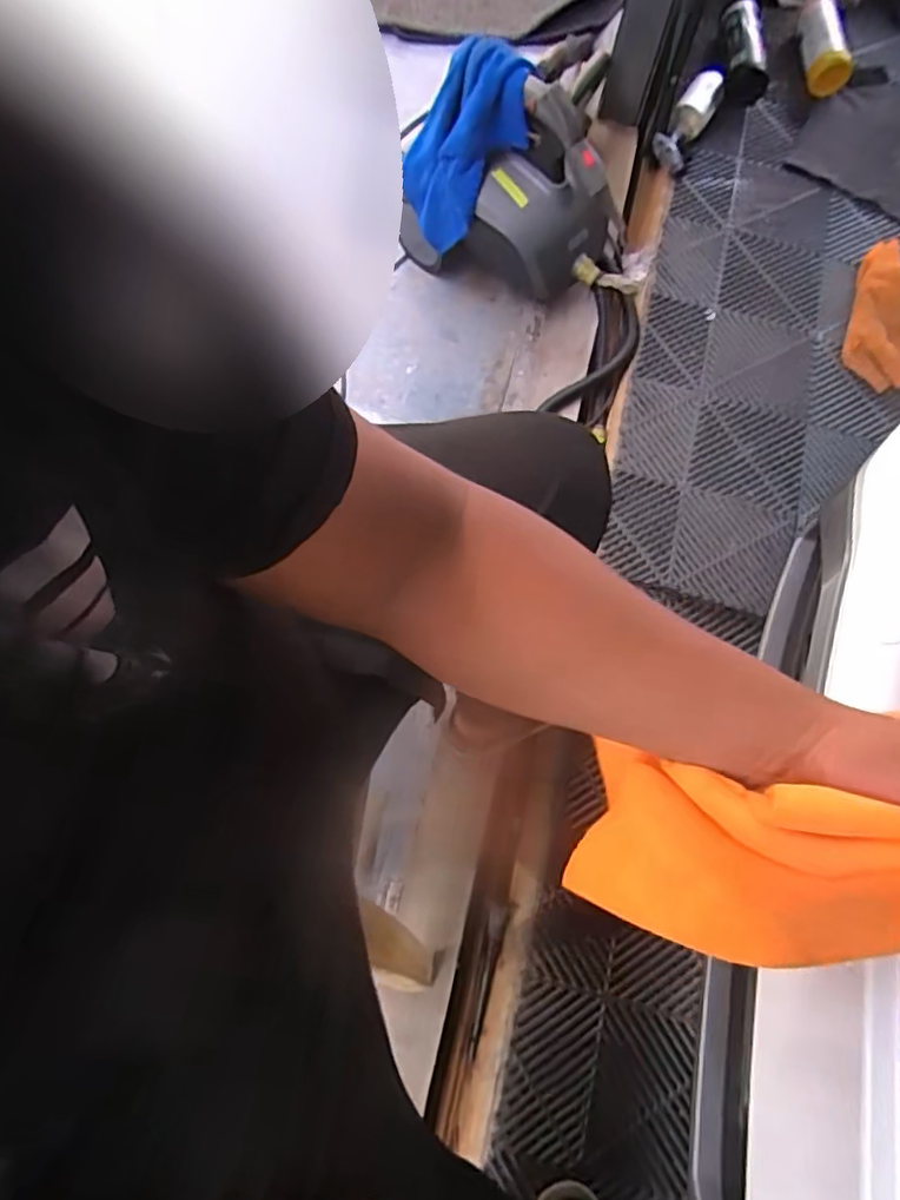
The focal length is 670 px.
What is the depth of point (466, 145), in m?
1.03
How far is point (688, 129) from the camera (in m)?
1.29
